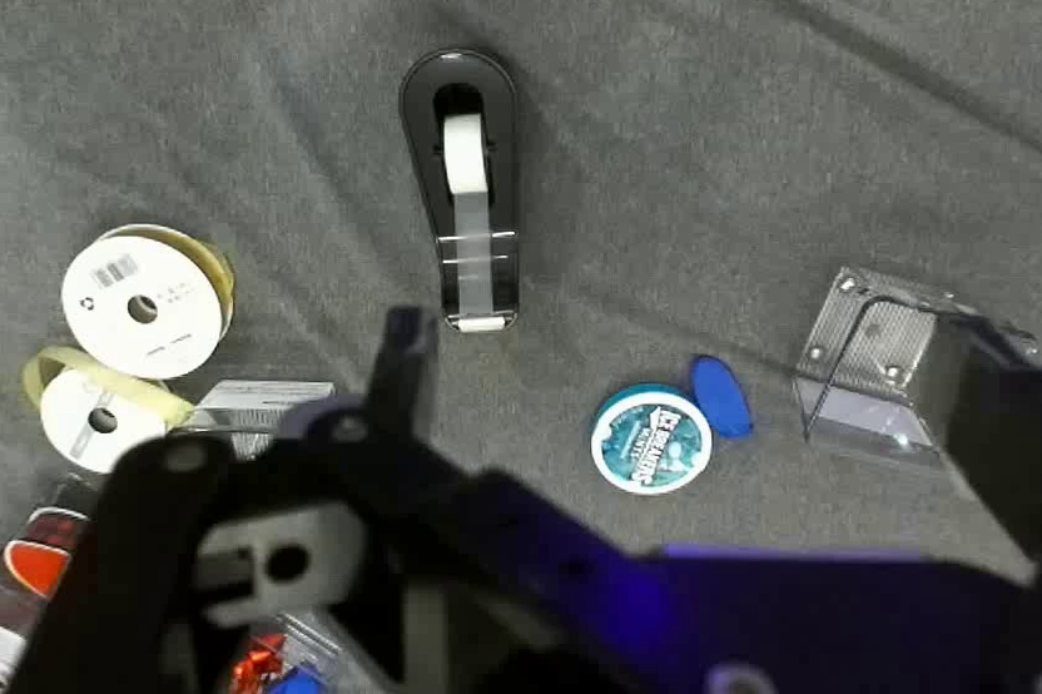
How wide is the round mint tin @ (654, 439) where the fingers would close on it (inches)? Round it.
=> I'd put it at 3 in.
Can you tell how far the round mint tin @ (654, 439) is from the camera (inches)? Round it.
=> It's 24 in away.
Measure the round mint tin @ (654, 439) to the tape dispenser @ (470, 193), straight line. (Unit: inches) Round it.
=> It's about 8 in.
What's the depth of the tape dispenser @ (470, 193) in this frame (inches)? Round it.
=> I'd say 20 in.
